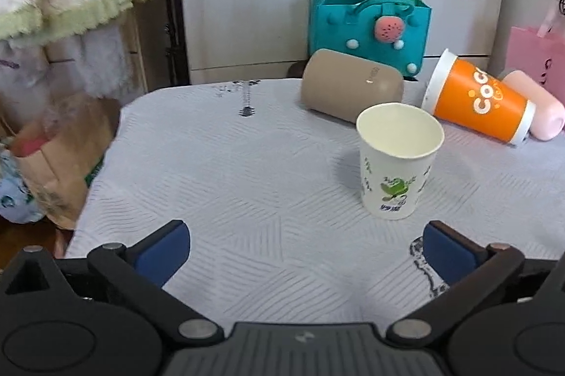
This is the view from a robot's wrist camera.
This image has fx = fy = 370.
one word, left or right: which side of the pink bag at (551, 58) is the orange paper cup at (462, 93) on in the picture? Format: JSON

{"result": "left"}

To end up at the beige cylinder-shaped container at (340, 85), should the pink bag at (551, 58) be nudged left or right? Format: JSON

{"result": "left"}

camera-relative depth of the white paper cup at (402, 138) versus the pink bag at (551, 58): closer or farther? Format: JSON

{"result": "closer"}

Horizontally, relative to the white paper cup at (402, 138), is the pink bag at (551, 58) left or right in the picture? Format: JSON

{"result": "right"}

If the beige cylinder-shaped container at (340, 85) is the reference, is the pink bag at (551, 58) closer to the camera or farther away? Format: JSON

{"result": "farther"}

In camera terms, the target is the pink bag at (551, 58): what left/right, up/down and forward/back move should the teal felt bag at (380, 25) make to get there? In mm, please. Positive means right and down and forward. Format: JSON

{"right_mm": 518, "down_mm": 37, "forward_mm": 27}

